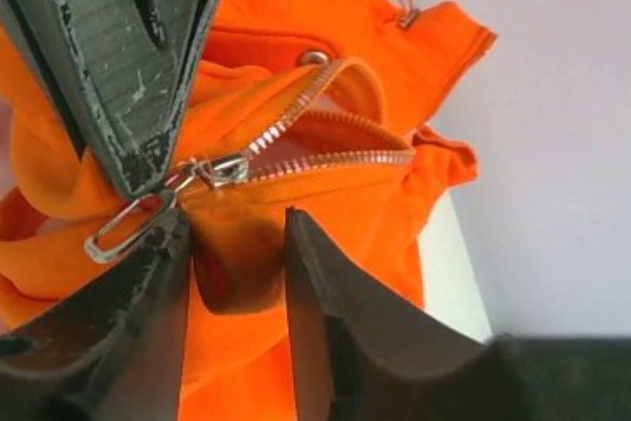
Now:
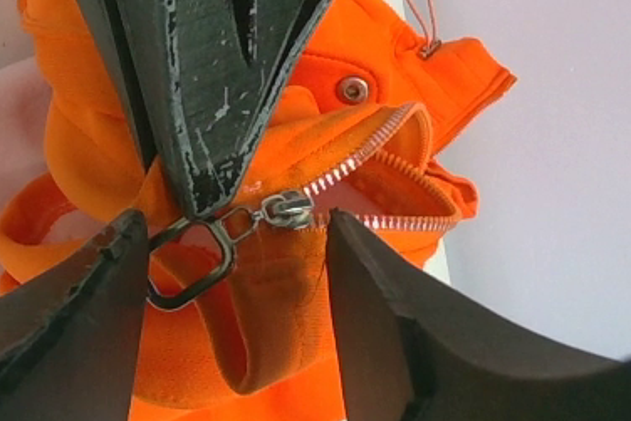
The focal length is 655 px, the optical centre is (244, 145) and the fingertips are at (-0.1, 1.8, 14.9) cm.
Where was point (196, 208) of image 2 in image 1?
[130, 188]
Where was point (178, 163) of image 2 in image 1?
[103, 147]
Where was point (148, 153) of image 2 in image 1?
[79, 144]
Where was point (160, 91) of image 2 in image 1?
[71, 82]
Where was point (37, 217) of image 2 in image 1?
[22, 219]
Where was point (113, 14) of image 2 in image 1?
[19, 17]
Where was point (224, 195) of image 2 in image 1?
[155, 172]
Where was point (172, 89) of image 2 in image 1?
[81, 78]
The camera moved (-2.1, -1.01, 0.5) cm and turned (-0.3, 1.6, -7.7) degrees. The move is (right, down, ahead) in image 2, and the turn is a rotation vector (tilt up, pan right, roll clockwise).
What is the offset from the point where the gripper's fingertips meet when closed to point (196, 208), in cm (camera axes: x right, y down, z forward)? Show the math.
In image 1: (130, 188)
Lens distortion: small
With the camera's turn undone = (130, 188) rotated by (0.3, -1.6, 7.7) degrees = (107, 168)
Shift in x = 107 - 196 = -89 px
Pixels from centre = 107 - 244 = -137 px
Depth = (focal length * move right - pixels from centre * move ahead) / shift = (655 * (-2.1) - (-137) * 0.5) / (-89) = (-1375.5 - (-68.5)) / (-89) = -1307 / (-89) = 14.7 cm
Right of the camera = (x - centre x) * depth / focal length = (196 - 244) * 14.7 / 655 = -1.1 cm
Down from the camera = (y - centre y) * depth / focal length = (208 - 145) * 14.7 / 655 = 1.4 cm
Offset = (right, down, depth) - fingertips = (-1.1, 1.4, 14.7) - (-0.1, 1.8, 14.9) = (-1.0, -0.4, -0.2) cm
Would the fingertips close on that exact spot? yes
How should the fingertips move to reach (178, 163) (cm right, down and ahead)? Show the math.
In image 1: (103, 147)
Lens distortion: small
With the camera's turn undone = (103, 147) rotated by (0.3, -1.6, 7.7) degrees = (85, 123)
Shift in x = 85 - 178 = -93 px
Pixels from centre = 85 - 244 = -159 px
Depth = (focal length * move right - pixels from centre * move ahead) / shift = (655 * (-2.1) - (-159) * 0.5) / (-93) = (-1375.5 - (-79.5)) / (-93) = -1296 / (-93) = 13.9 cm
Right of the camera = (x - centre x) * depth / focal length = (178 - 244) * 13.9 / 655 = -1.4 cm
Down from the camera = (y - centre y) * depth / focal length = (163 - 145) * 13.9 / 655 = 0.4 cm
Offset = (right, down, depth) - fingertips = (-1.4, 0.4, 13.9) - (-0.1, 1.8, 14.9) = (-1.3, -1.4, -1.0) cm
Would the fingertips close on that exact spot? maybe
